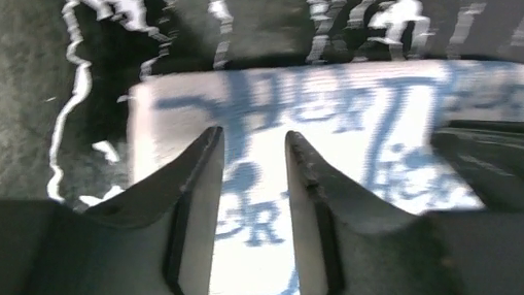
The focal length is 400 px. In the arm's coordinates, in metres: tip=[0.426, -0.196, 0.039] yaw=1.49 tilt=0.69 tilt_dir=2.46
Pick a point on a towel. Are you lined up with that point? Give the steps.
Towel: pixel (368, 115)
Where the gripper would land, going straight down: (237, 124)
Error right in the image ≈ 0.064 m
Error up in the image ≈ -0.004 m
Image right, in the arm's axes = (cos(yaw), sin(yaw)) = (cos(1.49), sin(1.49)) = (0.081, 0.997)
Image up, in the arm's axes = (-sin(yaw), cos(yaw)) = (-0.997, 0.081)
Move = error right × image right + error up × image up = 0.064 × (0.081, 0.997) + (-0.004) × (-0.997, 0.081) = (0.009, 0.063) m
Target = tip + move = (0.426, -0.196) + (0.009, 0.063) = (0.435, -0.133) m
Length of the move = √(0.009² + 0.063²) = 0.064 m
Lined up (within 0.02 m)? 0.064 ≥ 0.02, so no
